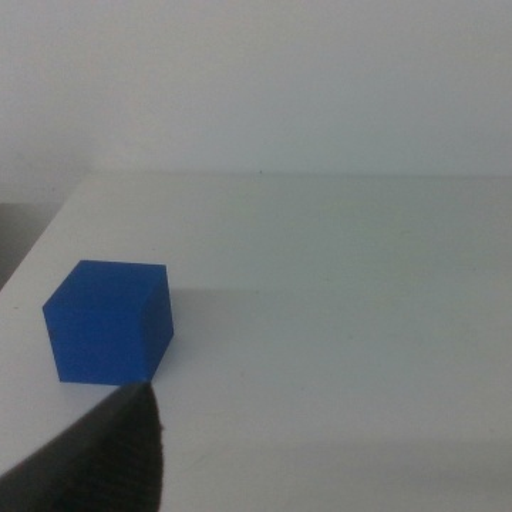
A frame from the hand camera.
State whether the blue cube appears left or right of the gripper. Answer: left
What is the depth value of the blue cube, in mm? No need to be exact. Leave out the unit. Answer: 343
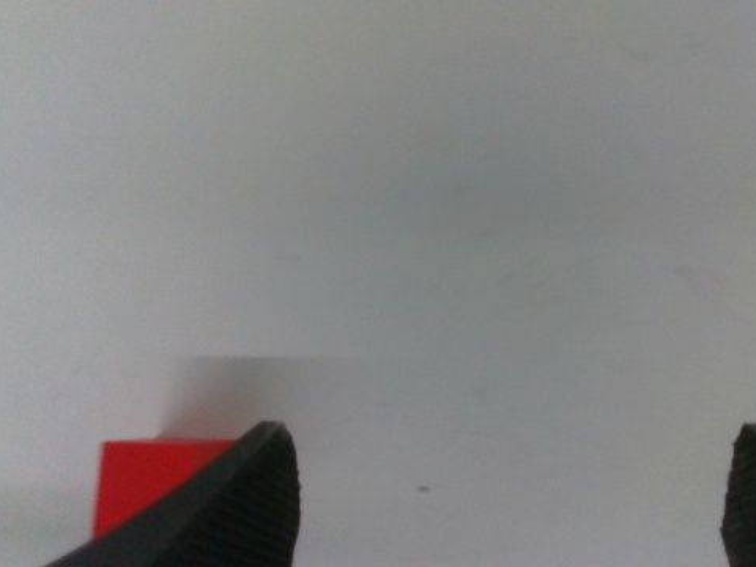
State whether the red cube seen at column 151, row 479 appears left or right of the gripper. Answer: left
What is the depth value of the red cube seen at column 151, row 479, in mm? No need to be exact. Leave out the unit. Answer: 348
